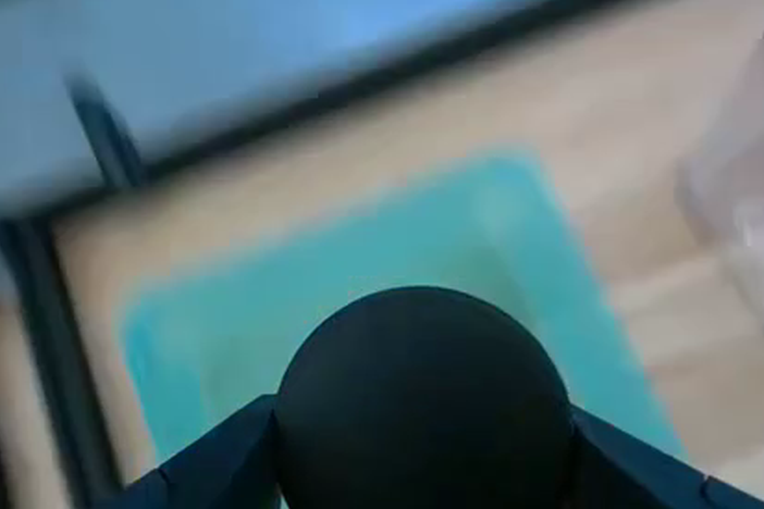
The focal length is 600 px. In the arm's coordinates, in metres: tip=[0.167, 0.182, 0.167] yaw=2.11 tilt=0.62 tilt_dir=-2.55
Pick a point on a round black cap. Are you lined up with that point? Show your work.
Round black cap: at (424, 463)
Where the gripper would land if it went straight down: (408, 423)
Gap right in the image ≈ 0.001 m
Gap up in the image ≈ -0.008 m
Image right, in the arm's axes = (cos(yaw), sin(yaw)) = (cos(2.11), sin(2.11)) = (-0.513, 0.858)
Image up, in the arm's axes = (-sin(yaw), cos(yaw)) = (-0.858, -0.513)
Move = gap right * image right + gap up * image up = 0.001 * (-0.513, 0.858) + (-0.008) * (-0.858, -0.513) = (0.006, 0.005) m
Target = tip + move = (0.167, 0.182) + (0.006, 0.005) = (0.173, 0.187) m
Distance to move = sqrt(0.006^2 + 0.005^2) = 0.008 m
Lined up (within 0.02 m)? 0.008 < 0.02, so yes
